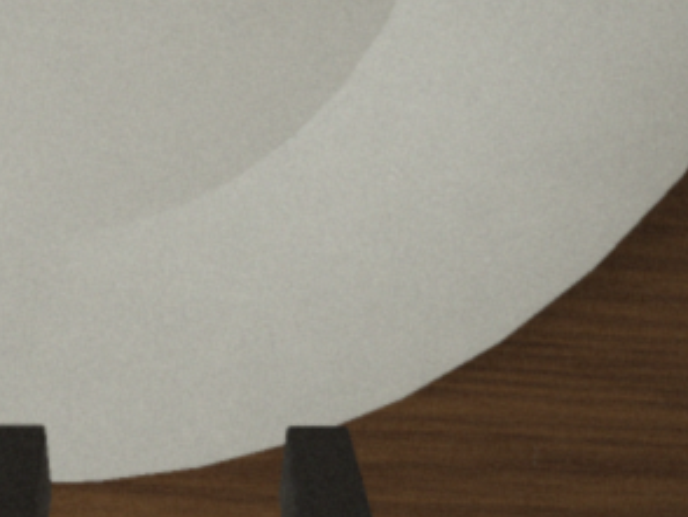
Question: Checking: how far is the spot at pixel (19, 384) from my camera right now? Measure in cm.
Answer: 18.8cm.

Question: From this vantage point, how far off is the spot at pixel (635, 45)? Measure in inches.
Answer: The camera is 6.2in from the spot at pixel (635, 45).

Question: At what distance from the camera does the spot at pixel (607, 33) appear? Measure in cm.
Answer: About 15.8cm from the camera.

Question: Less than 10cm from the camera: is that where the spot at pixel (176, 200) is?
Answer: No

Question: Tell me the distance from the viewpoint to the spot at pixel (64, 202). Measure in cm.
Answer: Roughly 17.4cm from the viewpoint.

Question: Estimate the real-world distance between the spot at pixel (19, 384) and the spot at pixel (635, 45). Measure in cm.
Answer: Straight line: 12.5cm.

